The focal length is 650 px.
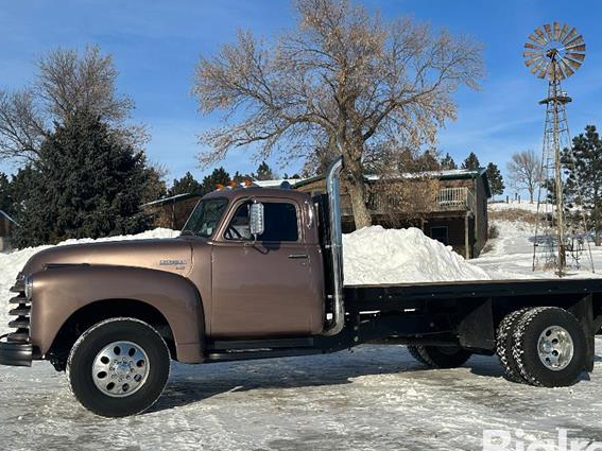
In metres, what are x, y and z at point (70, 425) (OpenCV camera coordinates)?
(-2.03, 1.76, 5.79)

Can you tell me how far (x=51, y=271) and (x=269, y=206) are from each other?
2.19 meters

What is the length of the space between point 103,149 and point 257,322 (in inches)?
1071

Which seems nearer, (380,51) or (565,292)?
(565,292)

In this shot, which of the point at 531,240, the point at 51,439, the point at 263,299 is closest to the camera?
the point at 51,439

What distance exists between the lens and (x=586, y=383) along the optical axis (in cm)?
741

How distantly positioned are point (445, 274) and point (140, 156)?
1837 centimetres

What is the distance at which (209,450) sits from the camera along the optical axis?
194 inches

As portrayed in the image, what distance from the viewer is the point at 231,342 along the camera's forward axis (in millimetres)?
6437

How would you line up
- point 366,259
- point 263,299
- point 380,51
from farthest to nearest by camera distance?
point 380,51 > point 366,259 > point 263,299

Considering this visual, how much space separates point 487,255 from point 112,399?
138 feet

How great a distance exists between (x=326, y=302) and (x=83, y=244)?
99.2 inches

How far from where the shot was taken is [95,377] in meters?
5.85

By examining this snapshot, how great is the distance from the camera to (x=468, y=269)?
21.5 metres

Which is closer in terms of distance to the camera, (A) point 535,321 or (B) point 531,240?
(A) point 535,321

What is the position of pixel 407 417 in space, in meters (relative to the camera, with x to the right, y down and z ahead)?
(0.95, 1.72, 5.83)

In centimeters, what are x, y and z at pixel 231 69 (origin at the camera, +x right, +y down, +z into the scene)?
(-342, -775, 3252)

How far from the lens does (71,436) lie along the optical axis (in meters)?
5.39

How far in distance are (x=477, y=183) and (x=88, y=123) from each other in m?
26.8

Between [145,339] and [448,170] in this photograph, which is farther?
[448,170]

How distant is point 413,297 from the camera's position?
6966 mm

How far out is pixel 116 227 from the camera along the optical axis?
29.9 meters

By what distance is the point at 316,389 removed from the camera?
24.0ft
